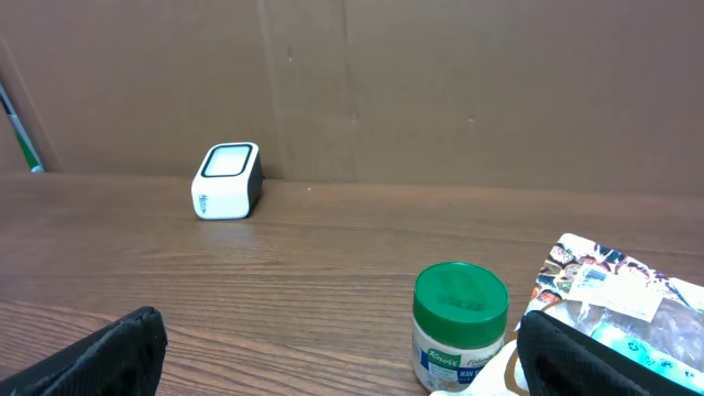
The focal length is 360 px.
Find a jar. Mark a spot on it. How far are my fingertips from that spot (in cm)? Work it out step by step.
Where the fingertips would meet: pixel (347, 327), depth ≈ 9.5 cm
Jar: pixel (460, 293), depth ≈ 25.0 cm
Forward = object depth - fingertip depth = 25.0 - 9.5 = 15.5 cm
Right of the fingertips ≈ 7.8 cm
Down from the fingertips ≈ 3.3 cm
Total distance = √(forward² + right² + down²) = √(15.5² + 7.8² + 3.3²) = 17.7 cm
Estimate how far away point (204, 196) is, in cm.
54.5
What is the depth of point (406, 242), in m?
0.46
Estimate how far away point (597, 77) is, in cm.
49.3
